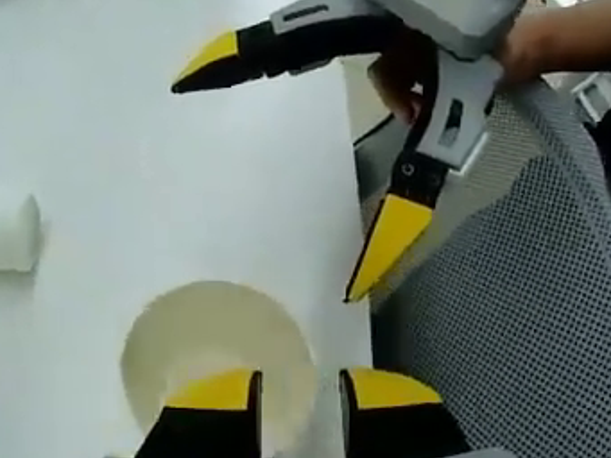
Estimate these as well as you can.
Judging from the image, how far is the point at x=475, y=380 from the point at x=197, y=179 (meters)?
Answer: 0.264m.
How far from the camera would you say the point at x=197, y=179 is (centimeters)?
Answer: 29.9cm.
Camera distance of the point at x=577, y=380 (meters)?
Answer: 0.173m.
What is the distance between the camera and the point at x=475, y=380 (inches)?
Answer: 9.3in.
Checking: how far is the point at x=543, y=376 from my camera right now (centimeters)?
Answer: 19.3cm.
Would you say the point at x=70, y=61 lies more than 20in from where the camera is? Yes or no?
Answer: No.
